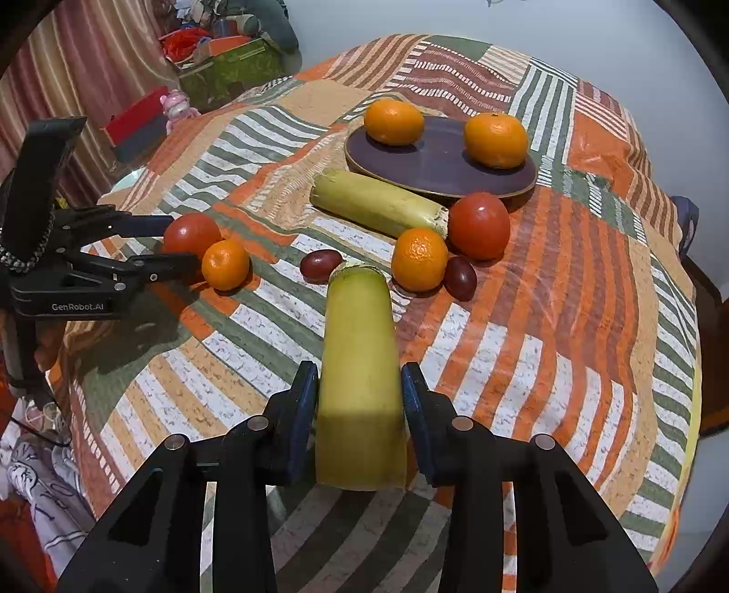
**Question:** How far does the spot at (372, 114) sit from the spot at (533, 434)?
(A) 22.2 inches
(B) 6.2 inches
(C) 3.2 inches
(D) 11.7 inches
**Answer:** D

**Question:** The spot at (346, 262) to the spot at (439, 385), how far?
(A) 13.2 inches
(B) 3.7 inches
(C) 7.0 inches
**Answer:** B

**Question:** Who is nearer to the camera, the spot at (162, 377) or the spot at (346, 262)?
(A) the spot at (346, 262)
(B) the spot at (162, 377)
**Answer:** B

**Question:** Is distance camera to the spot at (324, 302) smaller than 20 inches?
(A) Yes
(B) No
**Answer:** A

**Question:** How far does the camera sit from the spot at (439, 385)?
(A) 7.4 inches
(B) 5.2 inches
**Answer:** B

**Question:** How far is the spot at (372, 114) from me, looking through this camera?
(A) 4.5 inches
(B) 1.0 inches
(C) 9.4 inches
(D) 2.1 inches
**Answer:** C

**Question:** Guess how far the spot at (514, 437) is from the lens.
(A) 4.5 inches
(B) 18.1 inches
(C) 9.0 inches
(D) 36.5 inches
**Answer:** A

**Question:** What distance separates the spot at (533, 434) from the camera?
(A) 4.4 inches
(B) 2.1 inches
**Answer:** A

